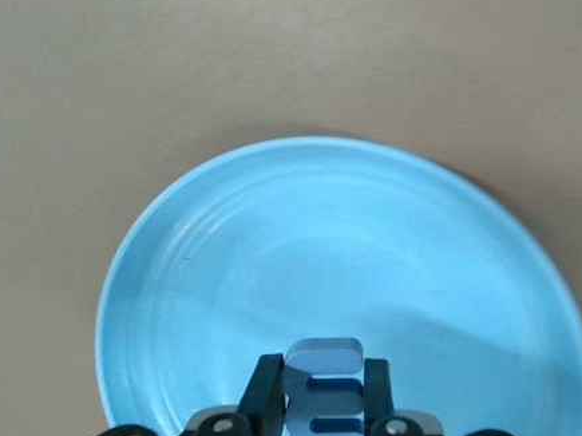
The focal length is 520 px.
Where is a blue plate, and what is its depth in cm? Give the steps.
Location: (292, 238)
Endpoints: (107, 276), (580, 318)
Span in the image = √((580 - 107)² + (318 - 276)²) = 475 px
True span ≈ 18.0 cm
Depth = focal length · true span / span in the image = 520 · 18.0 / 475 = 19.7 cm
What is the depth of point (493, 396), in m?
0.206
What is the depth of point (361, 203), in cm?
20.1
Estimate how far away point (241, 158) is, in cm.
19.5
